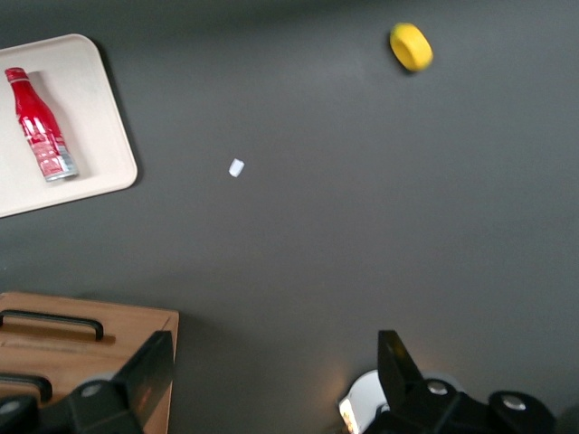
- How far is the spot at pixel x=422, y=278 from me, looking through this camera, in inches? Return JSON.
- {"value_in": 29.2}
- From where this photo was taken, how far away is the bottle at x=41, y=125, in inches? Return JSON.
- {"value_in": 23.2}
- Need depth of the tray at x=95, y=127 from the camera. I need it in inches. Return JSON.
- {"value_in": 24.7}
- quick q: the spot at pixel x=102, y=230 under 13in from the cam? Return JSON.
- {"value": false}
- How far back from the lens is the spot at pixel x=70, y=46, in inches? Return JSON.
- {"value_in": 23.5}
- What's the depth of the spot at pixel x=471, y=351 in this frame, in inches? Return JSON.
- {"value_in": 31.1}
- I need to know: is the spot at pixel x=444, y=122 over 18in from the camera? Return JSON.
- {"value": true}
